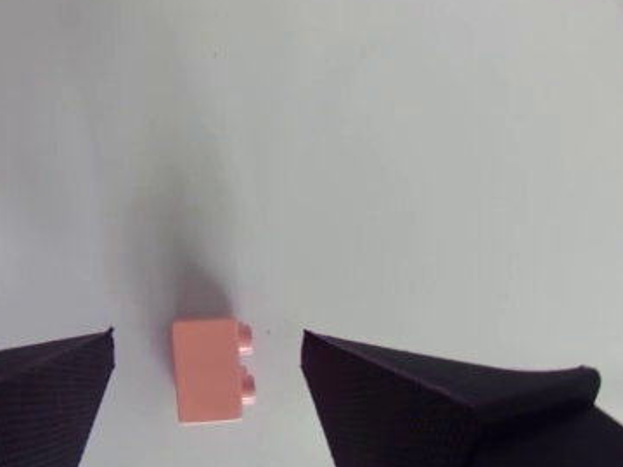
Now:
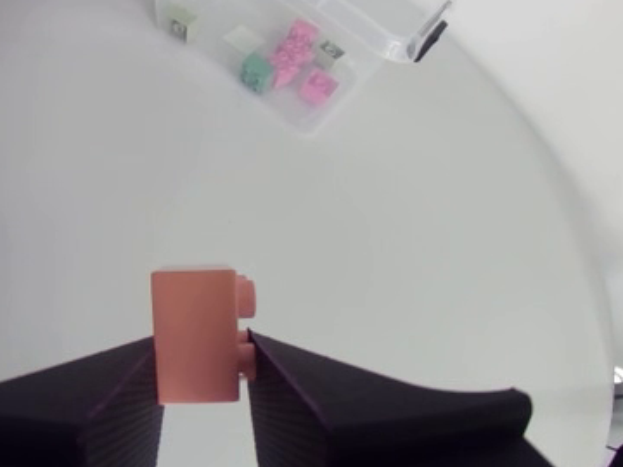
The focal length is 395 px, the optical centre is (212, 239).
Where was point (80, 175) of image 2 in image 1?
out of view
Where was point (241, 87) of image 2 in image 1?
out of view
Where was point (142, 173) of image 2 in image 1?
out of view
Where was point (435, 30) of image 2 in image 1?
out of view
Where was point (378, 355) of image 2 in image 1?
[504, 337]
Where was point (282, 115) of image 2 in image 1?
out of view
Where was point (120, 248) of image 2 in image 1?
out of view
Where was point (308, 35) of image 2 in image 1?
out of view
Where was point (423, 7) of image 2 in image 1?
out of view
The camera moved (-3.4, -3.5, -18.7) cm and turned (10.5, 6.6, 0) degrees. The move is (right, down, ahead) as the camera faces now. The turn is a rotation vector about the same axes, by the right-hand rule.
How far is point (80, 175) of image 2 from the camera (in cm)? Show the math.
In image 1: out of view, so can't triangulate
Estimated depth ≈ 34.6 cm
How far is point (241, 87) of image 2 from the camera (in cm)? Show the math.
In image 1: out of view, so can't triangulate
Estimated depth ≈ 40.6 cm
